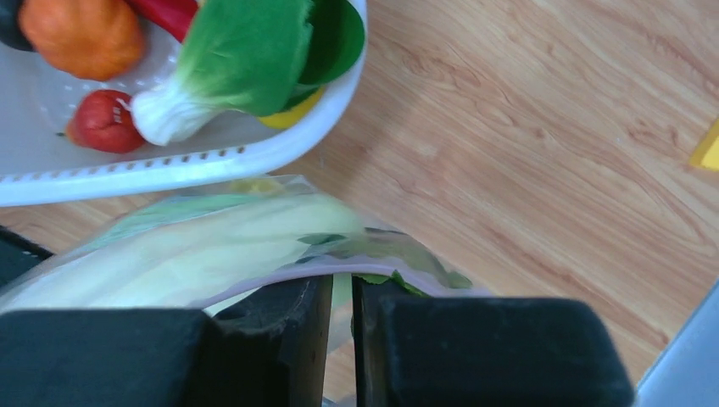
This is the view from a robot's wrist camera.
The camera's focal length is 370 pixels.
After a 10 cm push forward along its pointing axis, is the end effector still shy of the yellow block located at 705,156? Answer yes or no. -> Yes.
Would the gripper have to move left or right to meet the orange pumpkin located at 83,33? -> Left.
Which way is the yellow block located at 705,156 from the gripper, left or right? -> Right.
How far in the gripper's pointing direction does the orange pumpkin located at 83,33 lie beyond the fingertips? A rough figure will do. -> Approximately 20 cm.
